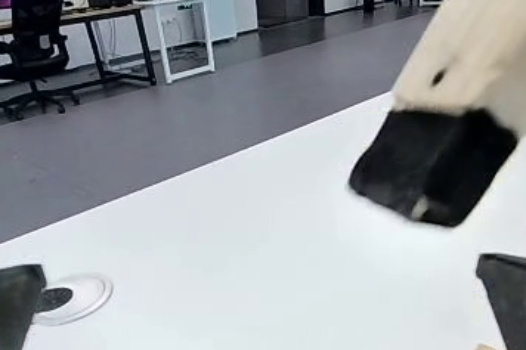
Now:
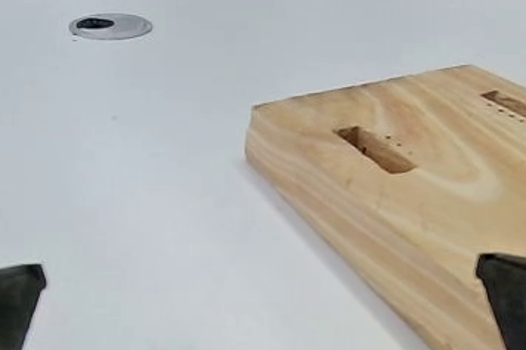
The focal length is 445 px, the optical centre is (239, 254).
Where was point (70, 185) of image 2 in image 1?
out of view
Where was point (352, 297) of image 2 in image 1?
out of view
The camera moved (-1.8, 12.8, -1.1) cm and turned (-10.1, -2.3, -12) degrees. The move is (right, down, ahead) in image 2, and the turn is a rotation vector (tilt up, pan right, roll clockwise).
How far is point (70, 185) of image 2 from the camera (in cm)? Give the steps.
In image 1: out of view, so can't triangulate
Depth by eye ≈ 20.8 cm
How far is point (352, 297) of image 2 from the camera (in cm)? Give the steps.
In image 1: out of view, so can't triangulate
Depth by eye ≈ 16.6 cm
